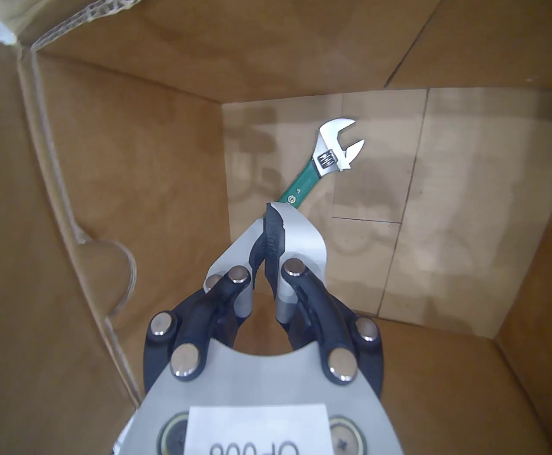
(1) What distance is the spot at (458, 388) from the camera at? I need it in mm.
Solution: Its depth is about 163 mm.
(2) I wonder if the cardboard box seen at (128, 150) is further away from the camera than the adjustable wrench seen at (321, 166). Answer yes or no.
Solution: no
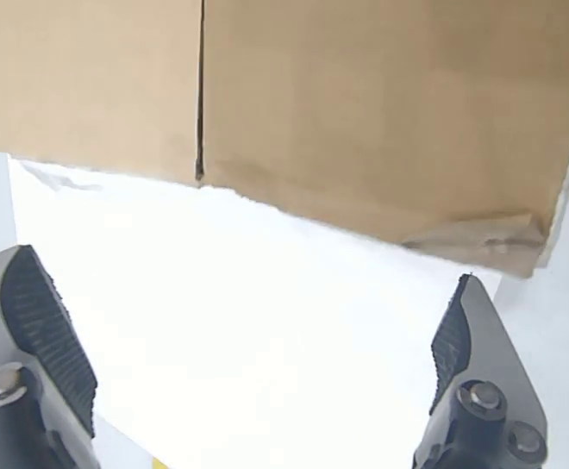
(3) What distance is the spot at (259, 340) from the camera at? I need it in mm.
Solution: Its depth is about 384 mm.
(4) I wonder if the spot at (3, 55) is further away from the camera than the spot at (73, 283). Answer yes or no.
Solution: no
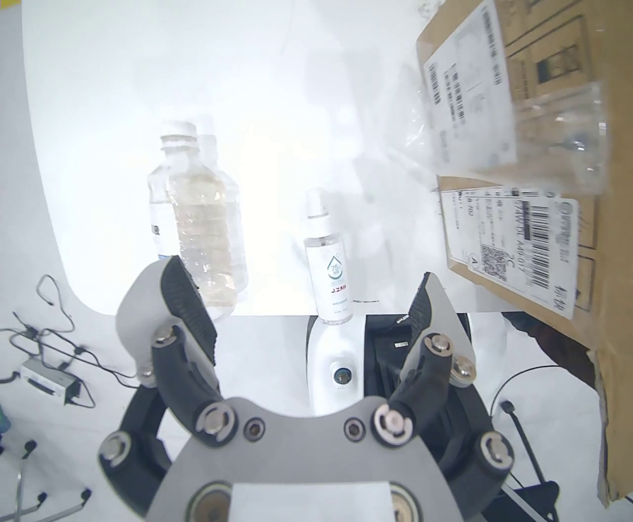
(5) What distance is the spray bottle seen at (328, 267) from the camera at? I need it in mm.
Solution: Its depth is about 231 mm.
